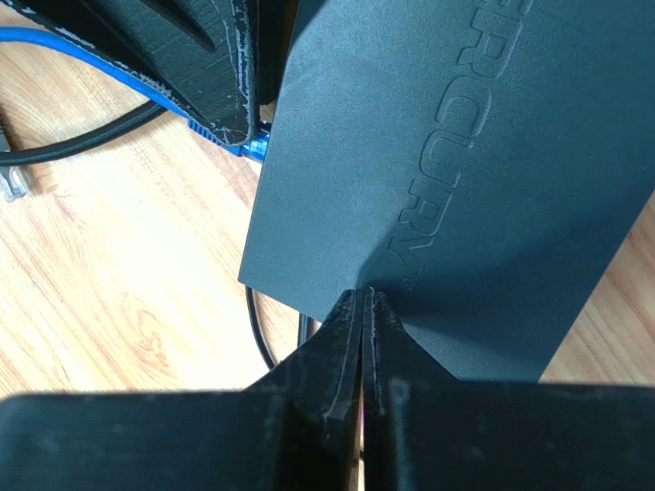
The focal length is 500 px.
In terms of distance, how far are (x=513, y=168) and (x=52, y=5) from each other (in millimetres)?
117

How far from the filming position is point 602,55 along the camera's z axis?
0.108 meters

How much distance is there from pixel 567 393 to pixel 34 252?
0.932 ft

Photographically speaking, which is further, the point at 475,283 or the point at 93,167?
the point at 93,167

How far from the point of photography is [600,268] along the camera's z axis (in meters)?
0.123

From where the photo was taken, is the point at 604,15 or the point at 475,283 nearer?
the point at 604,15

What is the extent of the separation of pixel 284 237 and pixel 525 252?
7.2 cm

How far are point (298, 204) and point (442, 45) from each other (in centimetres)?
6.1

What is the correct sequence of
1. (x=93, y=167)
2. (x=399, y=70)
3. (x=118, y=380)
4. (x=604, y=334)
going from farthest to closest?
(x=118, y=380) → (x=93, y=167) → (x=604, y=334) → (x=399, y=70)

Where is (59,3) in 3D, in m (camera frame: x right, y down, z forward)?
(-0.063, -0.057, 0.122)

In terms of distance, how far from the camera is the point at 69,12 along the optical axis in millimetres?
123

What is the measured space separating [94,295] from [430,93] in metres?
0.200

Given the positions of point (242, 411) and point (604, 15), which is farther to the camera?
point (604, 15)

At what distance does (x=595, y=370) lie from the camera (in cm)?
15.5

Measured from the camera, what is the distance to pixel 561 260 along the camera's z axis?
0.126 meters

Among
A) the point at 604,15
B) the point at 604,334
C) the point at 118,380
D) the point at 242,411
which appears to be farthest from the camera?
the point at 118,380

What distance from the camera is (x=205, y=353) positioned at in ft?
0.764

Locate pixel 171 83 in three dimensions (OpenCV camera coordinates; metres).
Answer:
(-0.043, -0.045, 0.142)

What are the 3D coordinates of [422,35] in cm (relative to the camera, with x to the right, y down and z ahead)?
(2.4, -5.3, 12.2)

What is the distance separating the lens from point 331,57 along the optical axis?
13.4 centimetres

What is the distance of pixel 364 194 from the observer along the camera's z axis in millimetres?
143

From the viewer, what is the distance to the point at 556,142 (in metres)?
0.118

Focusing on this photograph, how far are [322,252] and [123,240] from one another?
0.392ft
